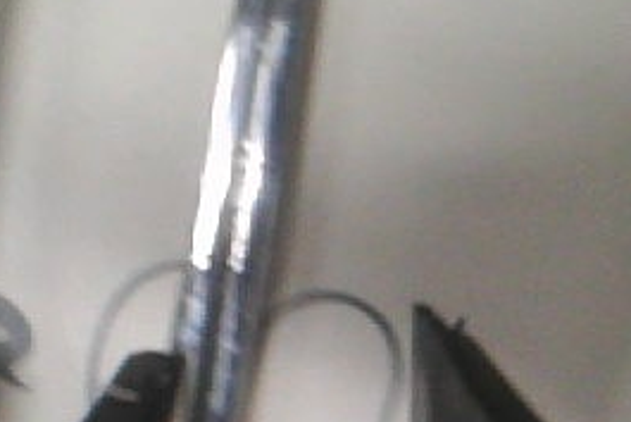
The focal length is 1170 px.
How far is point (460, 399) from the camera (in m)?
0.098
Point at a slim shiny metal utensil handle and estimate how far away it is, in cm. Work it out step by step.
Position in the image: (260, 79)
Endpoints: (217, 93), (304, 108)
Apparent span = √((304 - 217)² + (108 - 93)²) = 88 px
Actual span ≈ 1.3 cm
Distance = focal length × actual span / apparent span = 1170 × 1.3 / 88 = 17.3 cm
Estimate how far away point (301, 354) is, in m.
0.177
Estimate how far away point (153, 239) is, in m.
0.177
